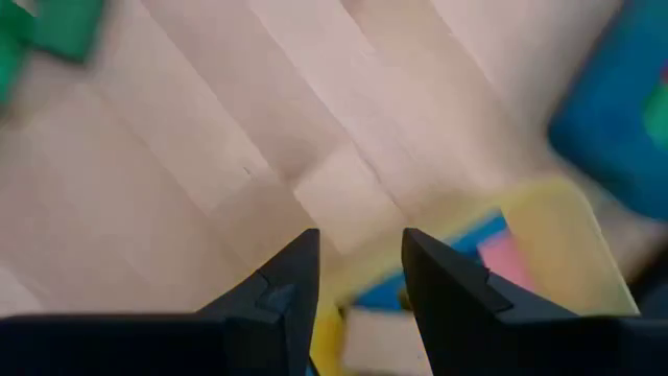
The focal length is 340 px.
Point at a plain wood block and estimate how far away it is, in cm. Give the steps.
Position in the image: (344, 198)
Opposite edges: (320, 165), (372, 238)
Size in the image = √((372 - 320)² + (238 - 165)²) = 90 px
Physical size ≈ 5.3 cm
Distance = focal length · physical size / size in the image = 340 · 5.3 / 90 = 20.0 cm
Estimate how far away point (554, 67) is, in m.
0.222
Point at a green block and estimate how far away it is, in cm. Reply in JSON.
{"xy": [68, 17], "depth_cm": 17.0}
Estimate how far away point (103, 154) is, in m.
0.185
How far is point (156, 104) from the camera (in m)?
0.189
